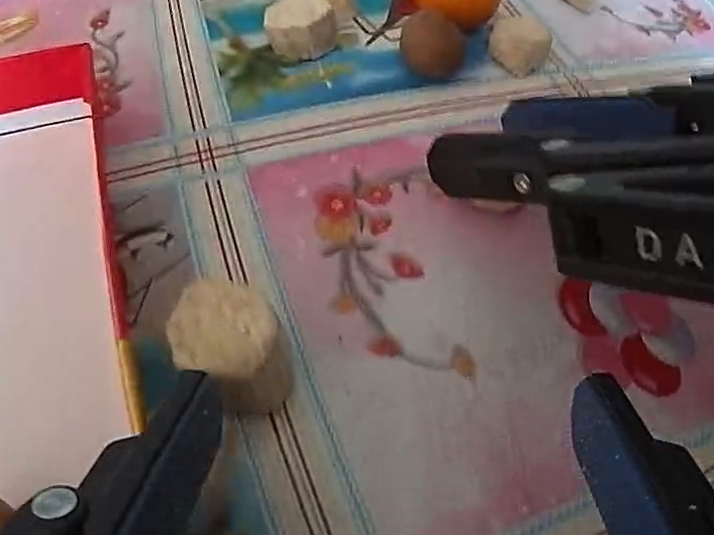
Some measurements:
After a vertical flip of this frame, where would the pale round chunk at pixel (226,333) appear: right or left?
left

To push the brown fruit at pixel (430,45) closer to the pale round chunk, which way in the camera image should the gripper shove it, left or right?
left

If the photo is cropped starting at the lower edge, would the pale round chunk be removed before the brown fruit at pixel (430,45)?
yes

If the screen darkens row by row starting at the bottom, which of the brown fruit at pixel (430,45) or the pale round chunk goes dark first?
the pale round chunk

